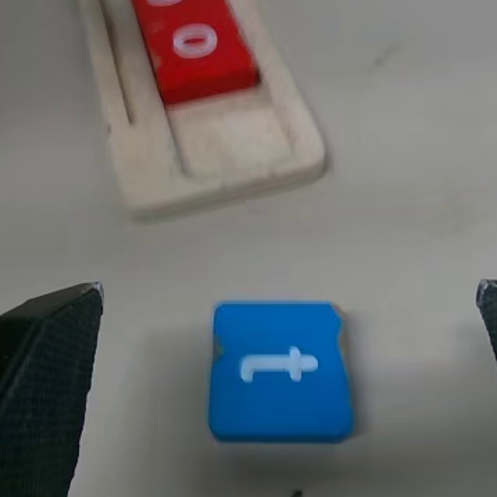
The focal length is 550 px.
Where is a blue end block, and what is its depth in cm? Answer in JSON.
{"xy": [278, 389], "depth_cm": 11.1}
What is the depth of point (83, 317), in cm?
9.0
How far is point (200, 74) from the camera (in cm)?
16.5
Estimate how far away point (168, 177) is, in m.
0.150
